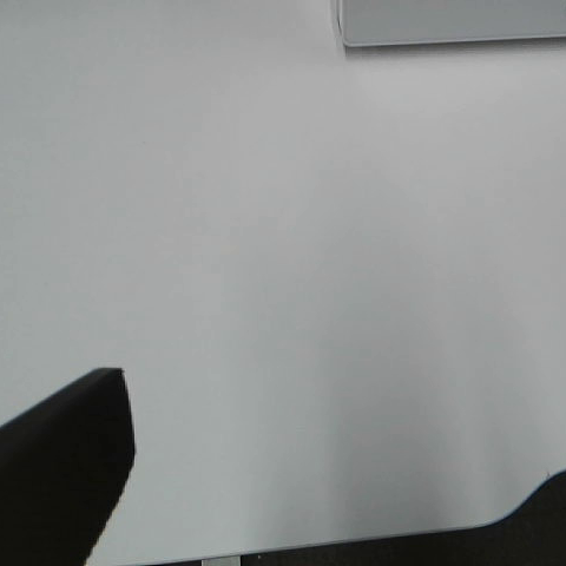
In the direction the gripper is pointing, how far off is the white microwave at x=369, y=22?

Estimated 13.6 in.

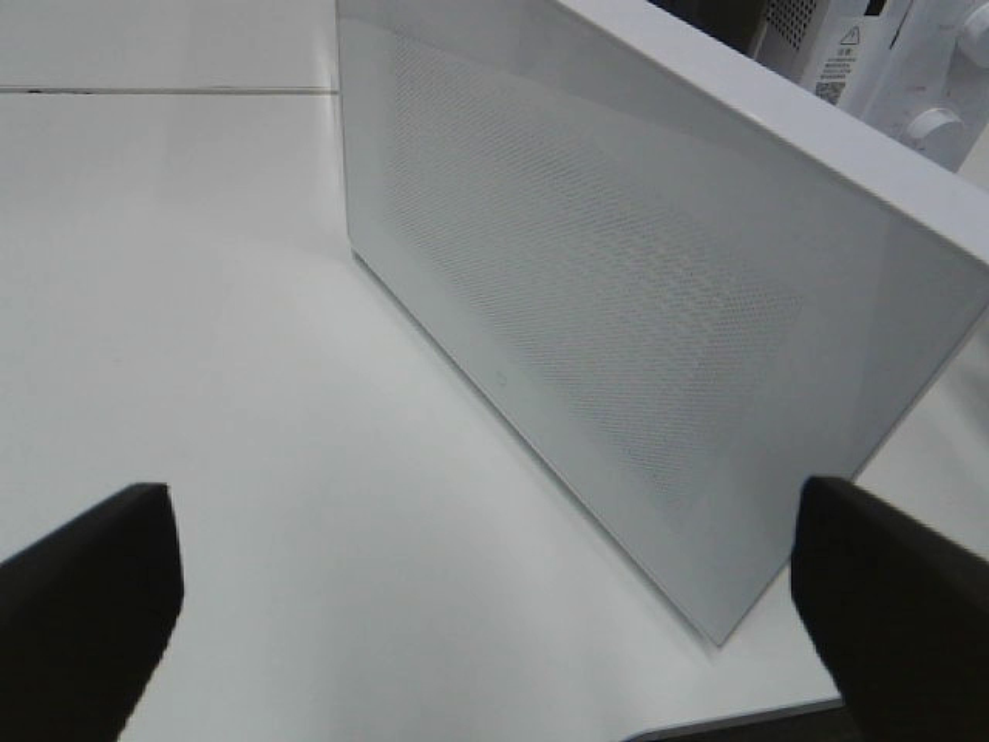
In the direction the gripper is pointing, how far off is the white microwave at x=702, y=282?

Estimated 6.1 in.

